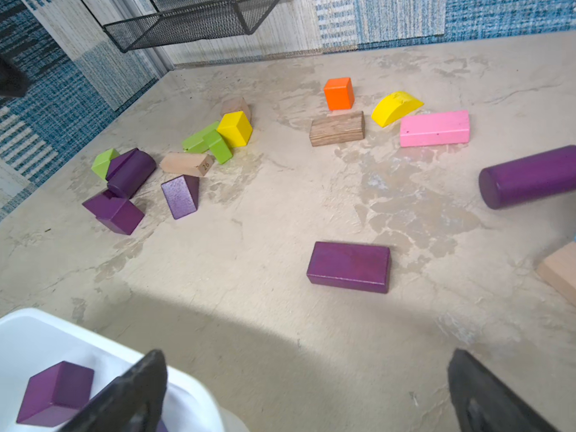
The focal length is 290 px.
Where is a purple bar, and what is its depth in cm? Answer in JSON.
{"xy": [345, 266], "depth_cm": 21.3}
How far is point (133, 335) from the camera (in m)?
0.250
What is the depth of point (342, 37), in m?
0.481
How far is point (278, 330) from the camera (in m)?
0.214
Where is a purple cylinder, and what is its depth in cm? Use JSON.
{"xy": [555, 172], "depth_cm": 19.5}
